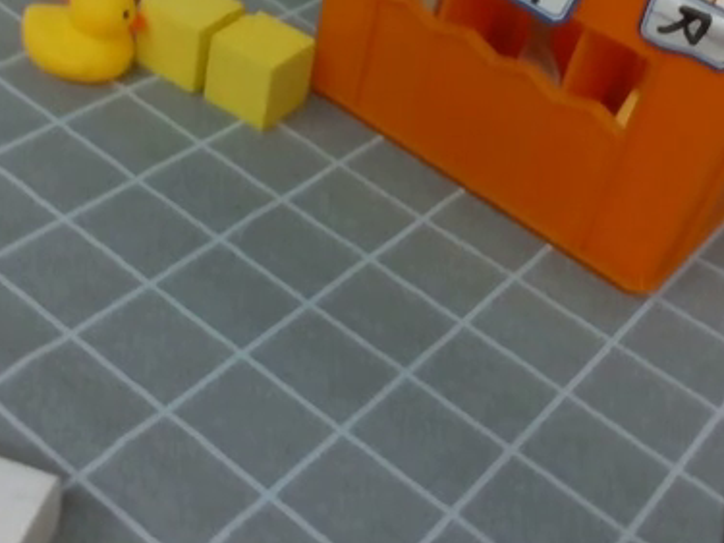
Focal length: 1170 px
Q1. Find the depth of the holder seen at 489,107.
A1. 0.474 m

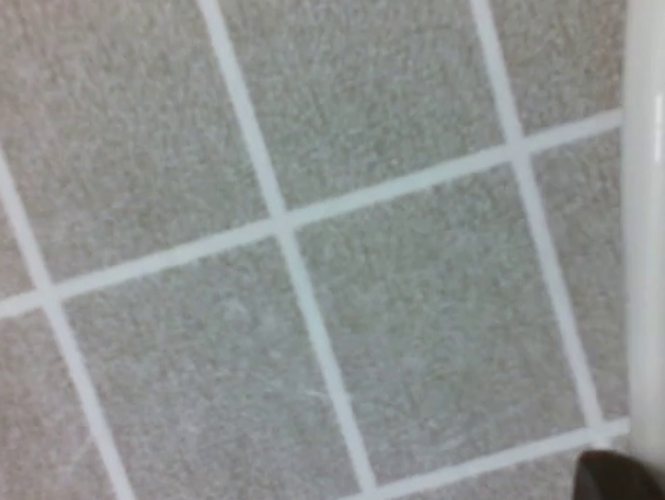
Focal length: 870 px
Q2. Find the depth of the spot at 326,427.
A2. 0.146 m

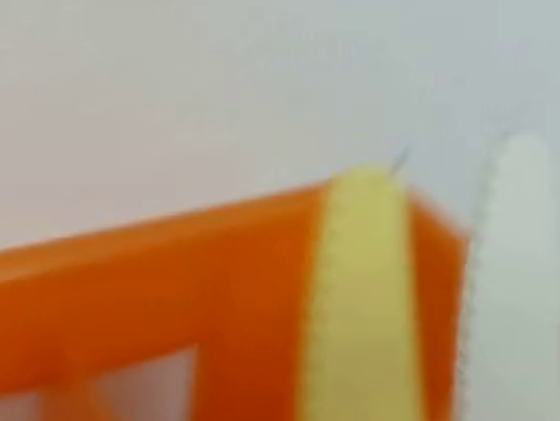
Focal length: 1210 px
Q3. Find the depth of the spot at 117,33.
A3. 0.222 m

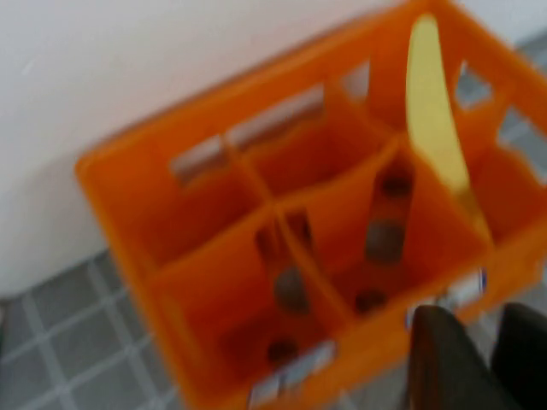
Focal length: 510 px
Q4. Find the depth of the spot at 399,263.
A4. 0.348 m

